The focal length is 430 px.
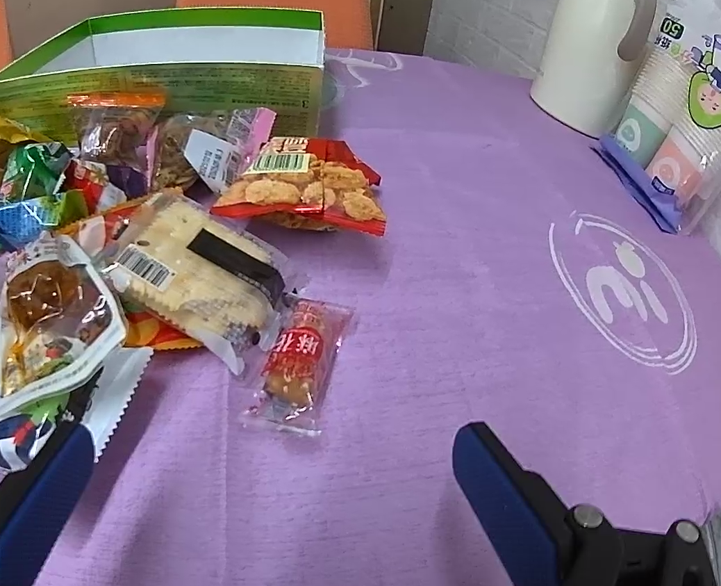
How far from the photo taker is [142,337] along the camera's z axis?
16.2 centimetres

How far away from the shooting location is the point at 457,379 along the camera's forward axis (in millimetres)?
195

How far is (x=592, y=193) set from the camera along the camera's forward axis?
354mm

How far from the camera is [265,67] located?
0.812ft

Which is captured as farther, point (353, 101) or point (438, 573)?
point (353, 101)

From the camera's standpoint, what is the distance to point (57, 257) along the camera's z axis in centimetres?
14.3

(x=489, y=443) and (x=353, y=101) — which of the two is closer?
(x=489, y=443)

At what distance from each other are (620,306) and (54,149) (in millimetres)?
394

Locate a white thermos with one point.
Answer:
[592,35]

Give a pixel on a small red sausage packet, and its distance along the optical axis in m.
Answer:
[301,358], 0.168 m

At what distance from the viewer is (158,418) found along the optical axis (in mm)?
153

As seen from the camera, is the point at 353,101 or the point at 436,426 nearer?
the point at 436,426

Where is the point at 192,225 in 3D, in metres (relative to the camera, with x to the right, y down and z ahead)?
(-0.077, -0.032, 0.186)

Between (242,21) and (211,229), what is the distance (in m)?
0.29

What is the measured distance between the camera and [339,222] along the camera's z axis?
0.671 ft

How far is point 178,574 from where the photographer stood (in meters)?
0.12

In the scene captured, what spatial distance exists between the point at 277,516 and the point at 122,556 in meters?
0.06

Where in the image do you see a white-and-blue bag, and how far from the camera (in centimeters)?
(12, 417), 10.6 centimeters

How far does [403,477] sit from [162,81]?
0.28 m

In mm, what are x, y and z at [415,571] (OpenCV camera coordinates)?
(26, 102, 134)
